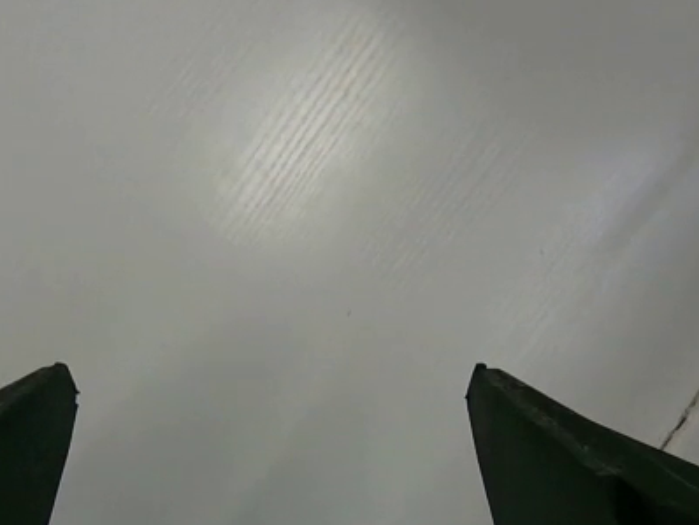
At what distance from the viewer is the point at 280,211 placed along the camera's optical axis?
14.59 inches

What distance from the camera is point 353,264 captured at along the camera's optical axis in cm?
37.6

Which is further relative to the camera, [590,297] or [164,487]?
[590,297]

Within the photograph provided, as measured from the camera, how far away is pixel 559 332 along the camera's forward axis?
0.393m

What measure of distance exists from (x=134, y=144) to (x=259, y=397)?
150 millimetres

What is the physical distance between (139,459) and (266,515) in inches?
2.95

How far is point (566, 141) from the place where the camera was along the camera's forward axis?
0.395 meters

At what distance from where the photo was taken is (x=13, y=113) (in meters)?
0.350

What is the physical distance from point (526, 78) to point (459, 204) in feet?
0.262

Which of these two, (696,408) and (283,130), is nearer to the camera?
(283,130)

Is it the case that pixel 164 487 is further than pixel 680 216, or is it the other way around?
pixel 680 216

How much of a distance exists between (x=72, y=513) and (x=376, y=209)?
23.1 centimetres

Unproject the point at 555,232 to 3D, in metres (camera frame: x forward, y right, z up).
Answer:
(0.394, 0.114, 0.016)

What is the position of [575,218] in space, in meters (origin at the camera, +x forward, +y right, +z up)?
(0.395, 0.125, 0.024)

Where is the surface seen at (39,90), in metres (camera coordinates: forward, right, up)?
(0.353, -0.162, 0.090)

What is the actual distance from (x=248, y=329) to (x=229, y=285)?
0.026 metres

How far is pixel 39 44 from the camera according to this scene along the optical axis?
1.159ft

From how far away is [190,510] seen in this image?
360 mm

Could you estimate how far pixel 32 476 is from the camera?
12.0cm

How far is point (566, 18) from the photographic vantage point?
397 mm
